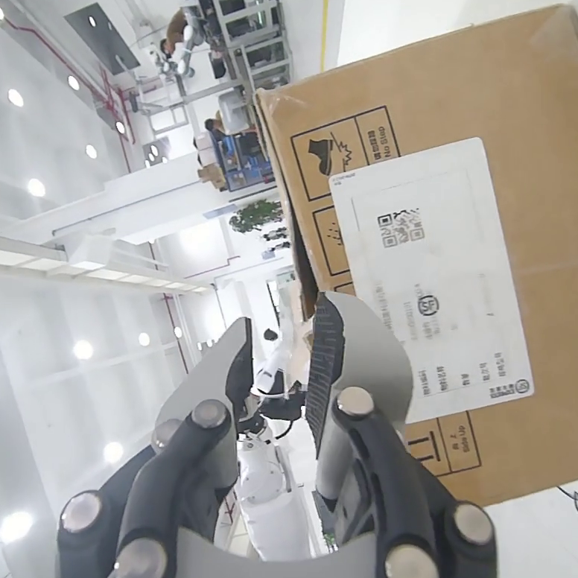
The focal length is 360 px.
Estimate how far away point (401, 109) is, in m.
0.16
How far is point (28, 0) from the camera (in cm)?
484.3
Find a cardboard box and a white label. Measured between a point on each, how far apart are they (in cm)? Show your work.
Cardboard box: at (518, 83), depth ≈ 15.5 cm
White label: at (418, 219), depth ≈ 16.4 cm
Gap across the image ≈ 7.9 cm
Depth gap = 16.4 - 15.5 = 0.9 cm
Distance = √(gap across the image² + depth gap²) = √(7.9² + 0.9²) = 8.0 cm
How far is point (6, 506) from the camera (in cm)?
334.9
